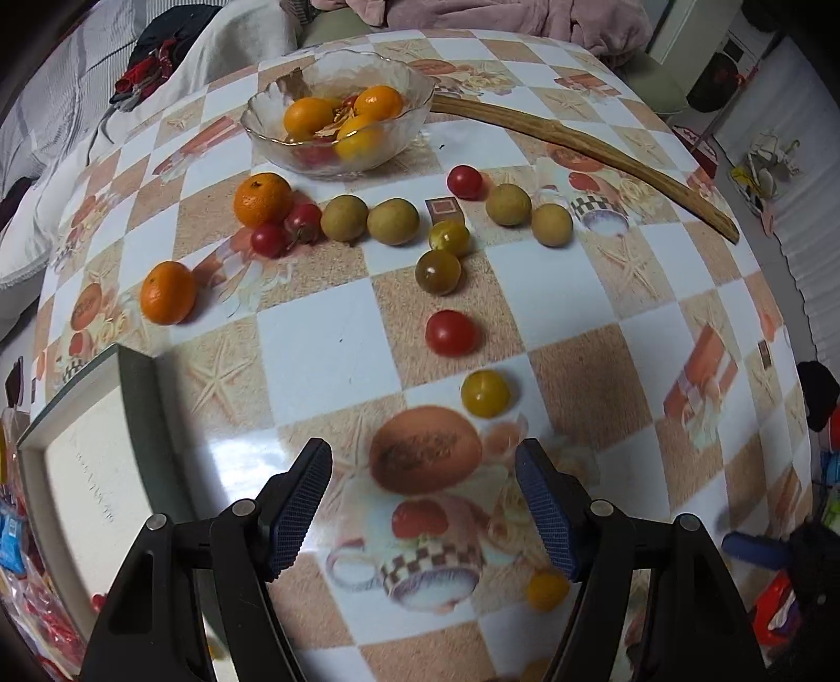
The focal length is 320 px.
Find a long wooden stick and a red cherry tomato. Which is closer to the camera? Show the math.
Long wooden stick: at (549, 131), depth: about 19.7 cm
Red cherry tomato: at (450, 332), depth: about 14.2 cm
Compare the depths: 14.2 < 19.7
Closer to the camera: red cherry tomato
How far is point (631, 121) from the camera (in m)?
0.227
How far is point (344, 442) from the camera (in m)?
0.146
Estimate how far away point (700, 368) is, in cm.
16.2
